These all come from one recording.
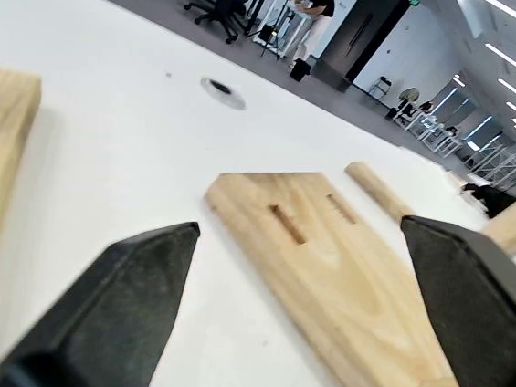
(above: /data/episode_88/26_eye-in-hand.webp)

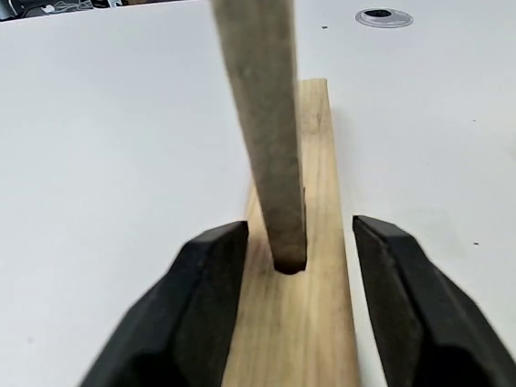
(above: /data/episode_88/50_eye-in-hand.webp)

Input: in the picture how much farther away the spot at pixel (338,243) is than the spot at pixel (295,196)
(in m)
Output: 0.024 m
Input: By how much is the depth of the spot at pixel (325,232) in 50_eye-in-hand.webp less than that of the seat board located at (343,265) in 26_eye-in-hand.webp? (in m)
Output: 0.108 m
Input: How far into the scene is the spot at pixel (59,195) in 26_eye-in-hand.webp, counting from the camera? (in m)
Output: 0.169 m
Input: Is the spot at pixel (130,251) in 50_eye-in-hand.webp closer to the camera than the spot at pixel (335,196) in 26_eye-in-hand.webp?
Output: yes
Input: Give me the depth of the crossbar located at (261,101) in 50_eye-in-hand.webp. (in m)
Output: 0.060 m
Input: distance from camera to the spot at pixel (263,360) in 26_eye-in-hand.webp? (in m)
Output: 0.152 m
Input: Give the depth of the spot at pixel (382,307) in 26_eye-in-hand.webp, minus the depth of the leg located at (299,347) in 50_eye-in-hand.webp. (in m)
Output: 0.119 m
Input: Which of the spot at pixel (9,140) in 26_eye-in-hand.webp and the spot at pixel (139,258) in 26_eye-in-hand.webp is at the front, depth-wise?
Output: the spot at pixel (139,258) in 26_eye-in-hand.webp
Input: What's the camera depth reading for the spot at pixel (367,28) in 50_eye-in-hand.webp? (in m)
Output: 0.328 m
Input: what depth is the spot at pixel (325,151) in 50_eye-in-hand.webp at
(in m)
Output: 0.141 m
